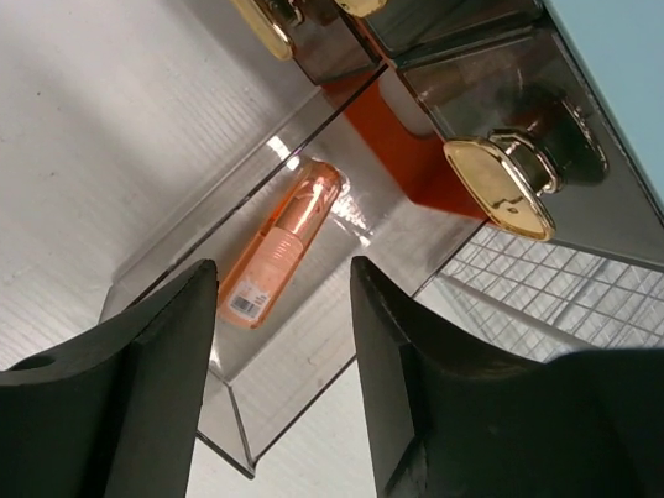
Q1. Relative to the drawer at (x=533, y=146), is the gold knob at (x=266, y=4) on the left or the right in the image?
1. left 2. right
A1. 1

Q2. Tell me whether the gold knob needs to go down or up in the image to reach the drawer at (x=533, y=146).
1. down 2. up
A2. 1

